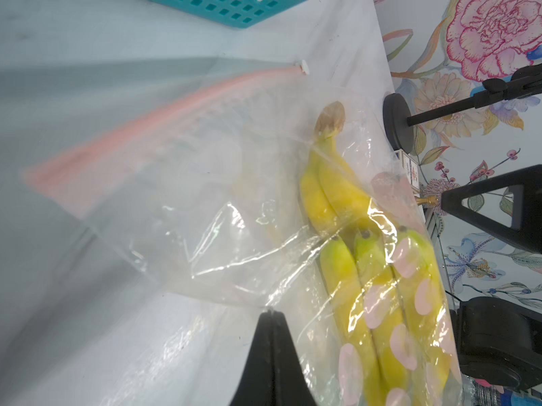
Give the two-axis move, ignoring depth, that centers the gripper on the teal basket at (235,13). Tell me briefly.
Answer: Approximately 3cm left and 12cm up.
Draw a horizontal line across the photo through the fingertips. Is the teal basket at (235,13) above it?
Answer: Yes.
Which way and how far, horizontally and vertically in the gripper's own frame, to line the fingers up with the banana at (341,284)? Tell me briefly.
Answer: It's 6cm right and 6cm down in the gripper's frame.
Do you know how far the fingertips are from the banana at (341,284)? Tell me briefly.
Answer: I estimate 11cm.
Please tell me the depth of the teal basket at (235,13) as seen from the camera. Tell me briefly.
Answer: Close to 16cm.
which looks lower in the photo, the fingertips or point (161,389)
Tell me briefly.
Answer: Point (161,389) is lower in the photo.
